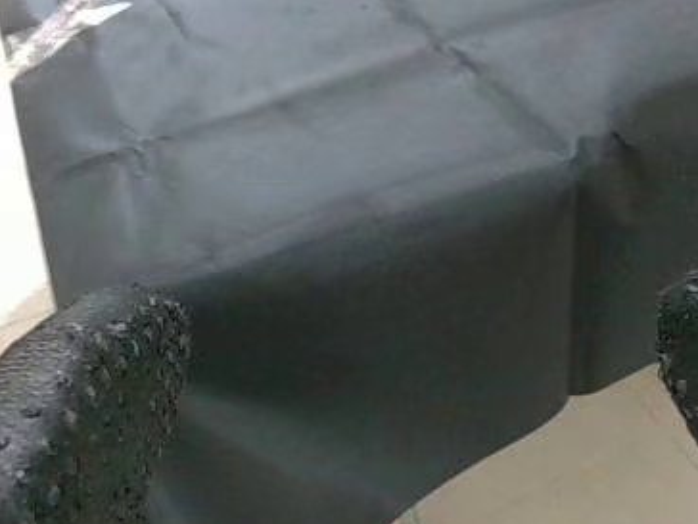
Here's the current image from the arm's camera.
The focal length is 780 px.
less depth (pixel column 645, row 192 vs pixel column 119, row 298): pixel column 119, row 298
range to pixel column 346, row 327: 25.2 cm
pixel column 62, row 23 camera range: 33.1 cm
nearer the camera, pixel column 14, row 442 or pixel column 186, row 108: pixel column 14, row 442
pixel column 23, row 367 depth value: 7.5 cm
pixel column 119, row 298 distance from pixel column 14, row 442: 2.9 cm
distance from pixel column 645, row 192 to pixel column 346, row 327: 11.7 cm
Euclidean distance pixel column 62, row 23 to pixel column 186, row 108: 8.5 cm
